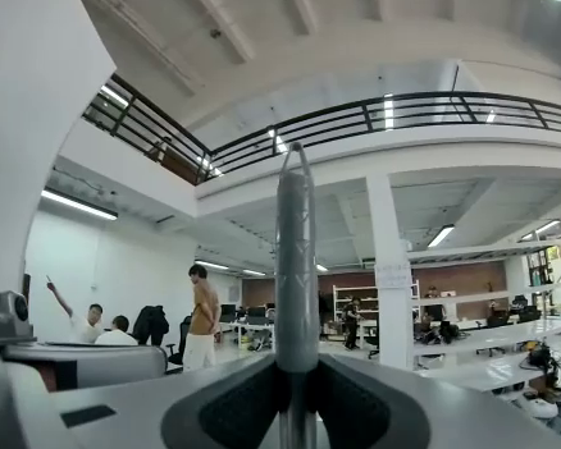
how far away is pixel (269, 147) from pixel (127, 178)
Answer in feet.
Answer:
6.0 ft or so.
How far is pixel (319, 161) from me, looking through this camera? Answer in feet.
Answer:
About 6.6 ft from the camera.
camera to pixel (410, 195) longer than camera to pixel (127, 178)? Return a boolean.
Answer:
True
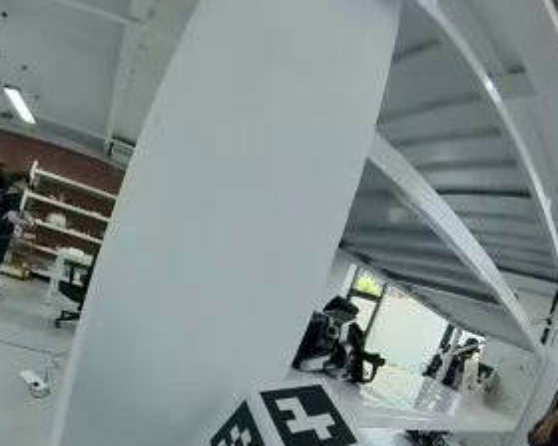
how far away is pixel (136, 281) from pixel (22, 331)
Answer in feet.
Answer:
9.8 ft or so.
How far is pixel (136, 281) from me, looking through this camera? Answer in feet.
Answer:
About 0.7 ft from the camera.
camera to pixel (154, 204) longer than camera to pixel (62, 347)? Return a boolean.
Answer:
False
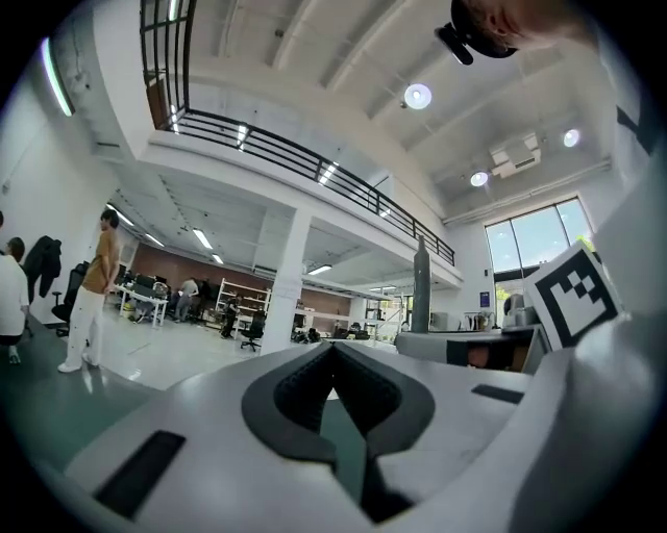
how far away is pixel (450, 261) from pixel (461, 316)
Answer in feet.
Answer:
6.2 ft or so.
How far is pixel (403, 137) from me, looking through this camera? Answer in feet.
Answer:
About 11.1 ft from the camera.
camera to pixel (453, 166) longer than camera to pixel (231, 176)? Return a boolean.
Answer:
True
